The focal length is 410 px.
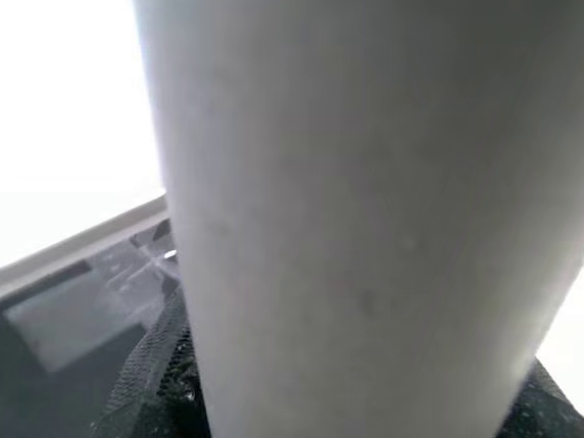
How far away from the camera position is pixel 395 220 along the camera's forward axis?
0.044 metres

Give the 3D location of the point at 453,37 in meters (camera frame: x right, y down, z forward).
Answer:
(0.014, -0.016, 0.037)

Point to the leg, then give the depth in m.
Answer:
[361, 213], 0.044 m

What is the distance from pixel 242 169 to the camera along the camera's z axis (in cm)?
4.5

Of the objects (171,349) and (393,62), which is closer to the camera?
(393,62)

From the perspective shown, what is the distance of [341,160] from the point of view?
1.65 inches

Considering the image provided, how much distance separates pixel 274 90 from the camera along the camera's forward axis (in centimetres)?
4.1

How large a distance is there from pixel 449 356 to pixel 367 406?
0.044 feet

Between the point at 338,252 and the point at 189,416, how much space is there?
35mm

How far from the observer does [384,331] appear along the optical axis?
0.051 meters

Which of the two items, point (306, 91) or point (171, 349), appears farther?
point (171, 349)

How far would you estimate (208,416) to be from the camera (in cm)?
6.0

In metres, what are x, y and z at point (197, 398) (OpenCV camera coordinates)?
(-0.014, 0.027, 0.061)

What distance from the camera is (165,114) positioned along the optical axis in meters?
0.047

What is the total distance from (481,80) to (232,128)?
24 millimetres

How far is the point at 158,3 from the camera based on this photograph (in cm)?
4.1
